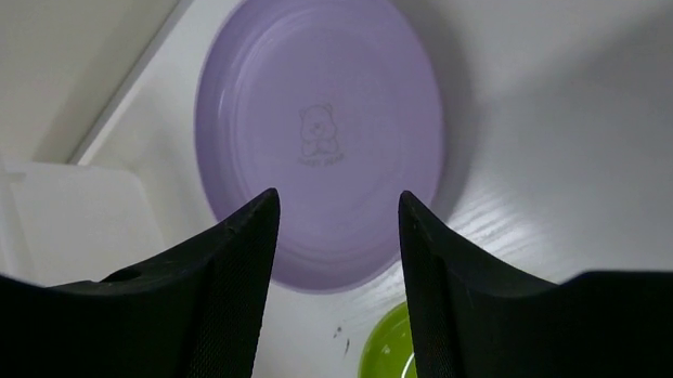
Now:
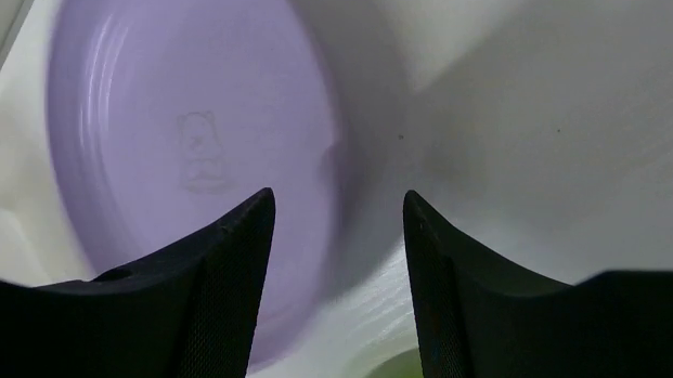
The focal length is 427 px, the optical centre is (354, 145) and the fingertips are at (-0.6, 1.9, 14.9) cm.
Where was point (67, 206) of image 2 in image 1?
[202, 164]
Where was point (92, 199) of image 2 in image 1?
[220, 163]
